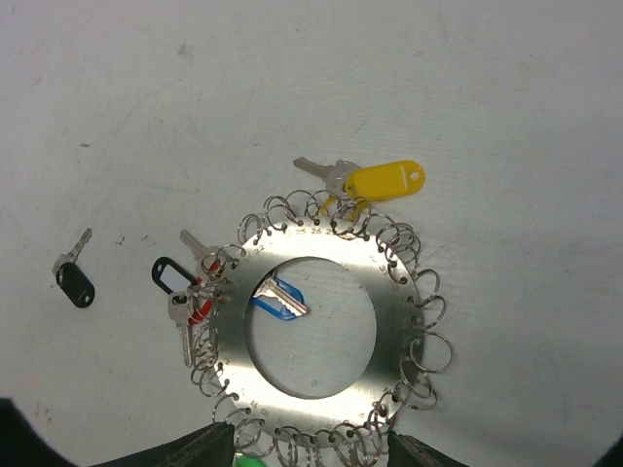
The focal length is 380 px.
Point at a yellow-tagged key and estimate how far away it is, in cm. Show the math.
Location: (399, 179)
Edge pixels: (344, 189), (425, 174)
Size in pixels = sqrt((425 - 344)**2 + (189 - 174)**2) = 82 px
True size ~ 4.8 cm
Depth = focal length * true size / size in pixels = 380 * 4.8 / 82 = 22.2 cm
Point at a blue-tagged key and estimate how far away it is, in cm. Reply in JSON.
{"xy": [265, 302], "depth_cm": 24.6}
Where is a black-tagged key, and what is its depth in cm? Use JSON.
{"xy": [76, 286], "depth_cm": 30.8}
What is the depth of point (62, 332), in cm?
30.8
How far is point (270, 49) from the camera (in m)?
0.28
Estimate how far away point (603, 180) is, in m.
0.19
